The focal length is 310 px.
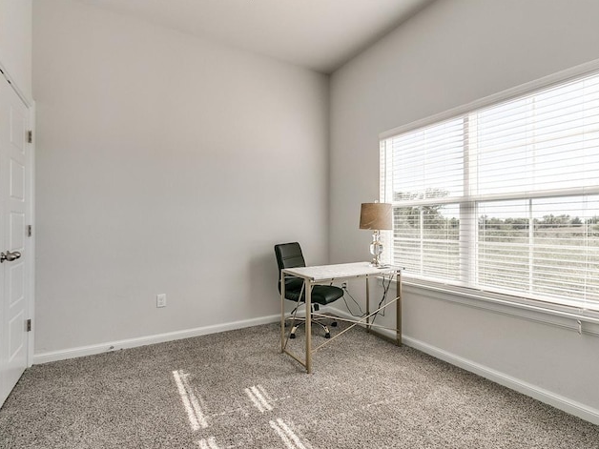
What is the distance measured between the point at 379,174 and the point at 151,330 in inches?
106

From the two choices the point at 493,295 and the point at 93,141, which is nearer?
the point at 493,295

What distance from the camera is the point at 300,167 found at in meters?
3.80

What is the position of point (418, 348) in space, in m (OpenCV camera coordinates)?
(1.06, 1.10, 2.79)

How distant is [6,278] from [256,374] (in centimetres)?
176

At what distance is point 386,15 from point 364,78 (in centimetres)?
66

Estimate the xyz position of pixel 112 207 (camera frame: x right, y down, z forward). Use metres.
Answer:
(-1.65, -0.15, 2.78)

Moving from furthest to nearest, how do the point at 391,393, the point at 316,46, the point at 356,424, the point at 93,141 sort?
the point at 316,46 → the point at 93,141 → the point at 391,393 → the point at 356,424

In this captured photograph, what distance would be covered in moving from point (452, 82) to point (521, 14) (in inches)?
22.3

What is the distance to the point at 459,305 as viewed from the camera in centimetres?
248

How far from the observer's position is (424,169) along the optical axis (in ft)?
9.26

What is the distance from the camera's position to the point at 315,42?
3.27 metres

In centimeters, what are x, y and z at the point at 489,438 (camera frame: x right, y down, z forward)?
(100, 113, 165)

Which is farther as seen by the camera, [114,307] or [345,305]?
[345,305]

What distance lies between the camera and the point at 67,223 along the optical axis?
261 centimetres

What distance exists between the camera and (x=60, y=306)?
102 inches

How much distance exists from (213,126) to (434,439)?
3.11 metres

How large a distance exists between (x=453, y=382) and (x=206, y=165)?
112 inches

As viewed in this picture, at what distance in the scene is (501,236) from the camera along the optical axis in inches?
88.6

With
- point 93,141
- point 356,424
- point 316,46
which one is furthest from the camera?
point 316,46

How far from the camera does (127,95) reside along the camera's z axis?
2.84 metres

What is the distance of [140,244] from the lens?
9.51ft
